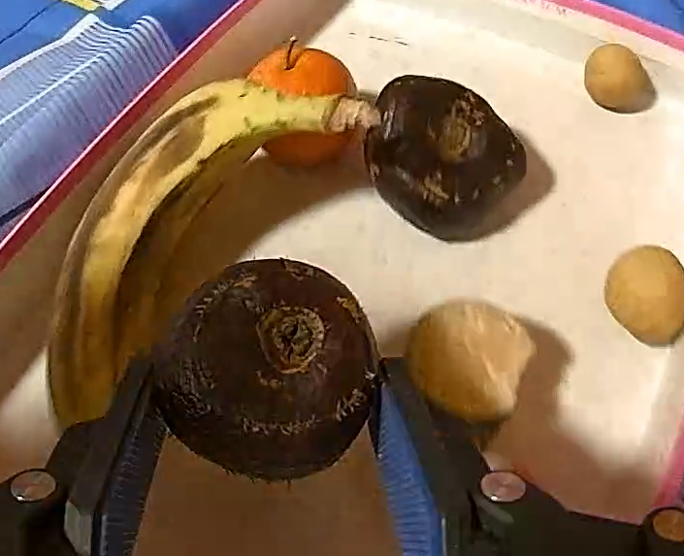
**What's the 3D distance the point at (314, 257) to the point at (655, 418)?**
4.5 in

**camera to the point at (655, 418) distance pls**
5.7 in

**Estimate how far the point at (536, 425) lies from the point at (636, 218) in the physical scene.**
3.2 in

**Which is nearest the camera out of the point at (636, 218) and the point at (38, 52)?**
the point at (636, 218)

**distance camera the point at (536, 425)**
6.1 in

